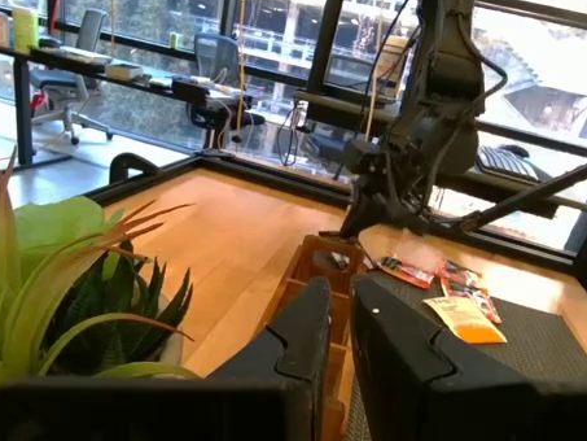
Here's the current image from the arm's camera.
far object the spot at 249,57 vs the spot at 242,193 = The spot at 249,57
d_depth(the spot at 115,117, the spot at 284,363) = 346.9 centimetres
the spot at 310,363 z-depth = 6.3 centimetres
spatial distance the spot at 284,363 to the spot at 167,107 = 356.7 centimetres
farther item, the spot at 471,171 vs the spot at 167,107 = The spot at 167,107
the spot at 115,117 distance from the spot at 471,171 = 325.0 centimetres
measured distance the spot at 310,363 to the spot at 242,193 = 68.9 centimetres
